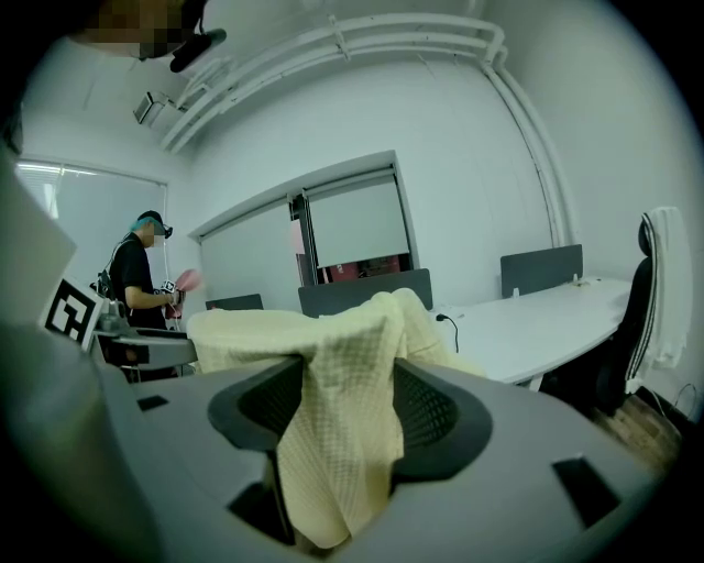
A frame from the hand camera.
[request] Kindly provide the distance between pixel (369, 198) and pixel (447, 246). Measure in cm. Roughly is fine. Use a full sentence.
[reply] The real-world distance between pixel (369, 198) and pixel (447, 246) is approximately 63 centimetres.
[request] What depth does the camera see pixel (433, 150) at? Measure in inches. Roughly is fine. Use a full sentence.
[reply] Relative to the camera, pixel (433, 150) sits at a depth of 33 inches.
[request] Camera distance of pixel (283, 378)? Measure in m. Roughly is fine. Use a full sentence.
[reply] The depth of pixel (283, 378) is 0.07 metres.
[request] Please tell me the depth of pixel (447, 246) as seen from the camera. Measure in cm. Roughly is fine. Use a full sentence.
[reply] The distance from the camera to pixel (447, 246) is 89 centimetres.
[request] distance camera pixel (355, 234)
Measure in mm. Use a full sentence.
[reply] Measured from the camera, pixel (355, 234) is 1184 millimetres away.
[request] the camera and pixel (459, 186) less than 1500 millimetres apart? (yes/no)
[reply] Yes.
